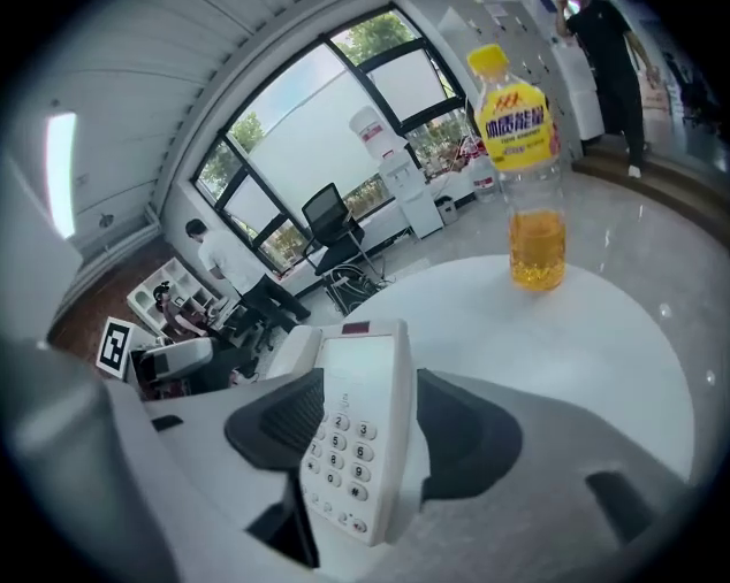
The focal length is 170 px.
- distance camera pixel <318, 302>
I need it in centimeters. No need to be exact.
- 216 cm
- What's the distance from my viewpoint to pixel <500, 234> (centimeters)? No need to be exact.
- 107 cm
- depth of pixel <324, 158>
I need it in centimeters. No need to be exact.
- 172 cm
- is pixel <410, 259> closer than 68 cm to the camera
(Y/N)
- N
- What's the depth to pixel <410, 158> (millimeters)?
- 1224 mm
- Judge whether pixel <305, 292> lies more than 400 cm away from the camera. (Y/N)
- N
